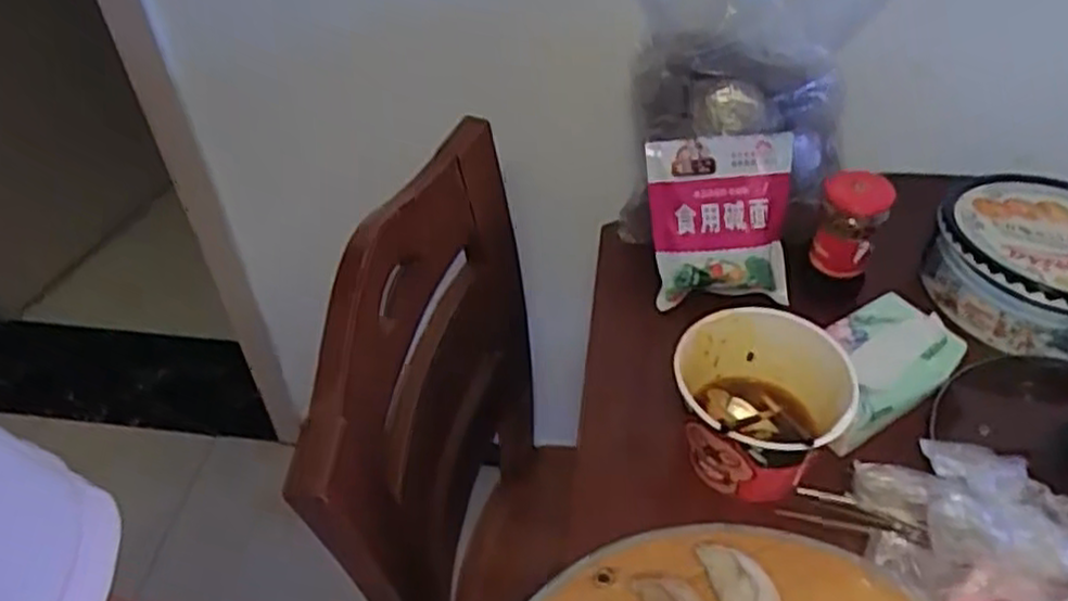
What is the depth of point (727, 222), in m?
0.817
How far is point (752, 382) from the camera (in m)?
0.625
